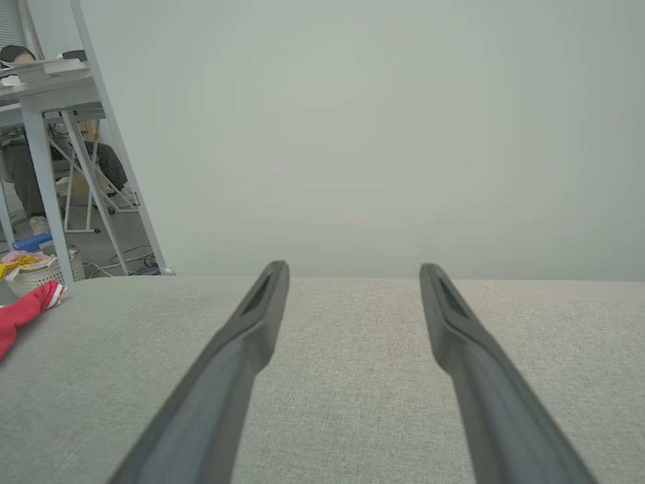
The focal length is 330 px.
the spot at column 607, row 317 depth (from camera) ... 0.34 m
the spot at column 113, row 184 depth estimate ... 2.73 m
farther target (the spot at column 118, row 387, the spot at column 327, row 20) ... the spot at column 327, row 20
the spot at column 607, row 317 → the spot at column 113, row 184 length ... 3.17 m
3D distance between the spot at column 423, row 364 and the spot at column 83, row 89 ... 1.13 m
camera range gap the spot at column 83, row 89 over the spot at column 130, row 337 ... 0.52 m
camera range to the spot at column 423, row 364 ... 0.31 m
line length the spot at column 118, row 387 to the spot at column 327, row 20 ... 0.61 m
